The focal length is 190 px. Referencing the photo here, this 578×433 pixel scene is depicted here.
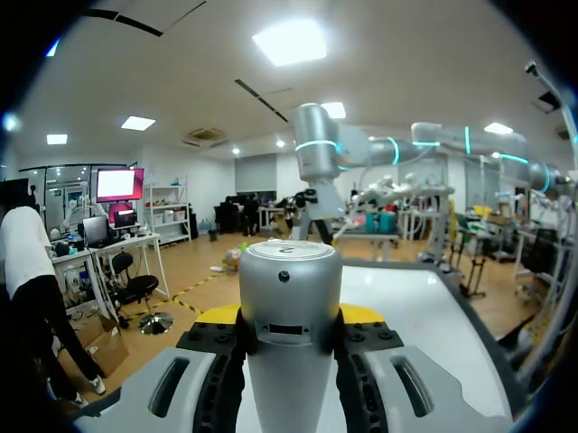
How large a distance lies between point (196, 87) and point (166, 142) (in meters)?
2.610

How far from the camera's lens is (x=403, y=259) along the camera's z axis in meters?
2.886

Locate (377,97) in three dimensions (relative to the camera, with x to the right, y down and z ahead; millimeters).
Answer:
(1297, -1959, 2306)

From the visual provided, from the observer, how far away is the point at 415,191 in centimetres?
137.4

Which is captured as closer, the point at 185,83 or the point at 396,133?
the point at 185,83

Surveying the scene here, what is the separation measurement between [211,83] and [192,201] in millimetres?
3674

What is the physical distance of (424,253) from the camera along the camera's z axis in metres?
2.092

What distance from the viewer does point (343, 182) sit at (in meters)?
4.860

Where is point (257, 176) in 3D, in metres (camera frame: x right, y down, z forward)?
(-1.076, -1.410, 5.554)

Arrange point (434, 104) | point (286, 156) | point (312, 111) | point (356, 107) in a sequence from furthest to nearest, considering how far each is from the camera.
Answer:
point (286, 156)
point (356, 107)
point (434, 104)
point (312, 111)

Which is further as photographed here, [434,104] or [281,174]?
[281,174]

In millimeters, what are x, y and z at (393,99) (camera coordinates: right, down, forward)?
(1573, -1960, 2257)

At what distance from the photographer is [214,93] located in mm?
2110

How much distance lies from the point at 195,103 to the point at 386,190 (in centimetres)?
294.8

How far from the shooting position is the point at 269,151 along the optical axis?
5271 millimetres

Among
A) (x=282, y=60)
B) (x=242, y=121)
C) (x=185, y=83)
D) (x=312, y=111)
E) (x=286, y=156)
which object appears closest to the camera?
(x=312, y=111)

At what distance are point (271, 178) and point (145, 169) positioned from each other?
355.0 centimetres

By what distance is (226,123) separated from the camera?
3.282 meters

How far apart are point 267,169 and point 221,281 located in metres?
3.944

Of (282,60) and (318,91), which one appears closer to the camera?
(282,60)

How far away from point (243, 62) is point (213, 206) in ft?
14.848

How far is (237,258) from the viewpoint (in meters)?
2.601

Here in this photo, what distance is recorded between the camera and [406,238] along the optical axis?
14.451ft
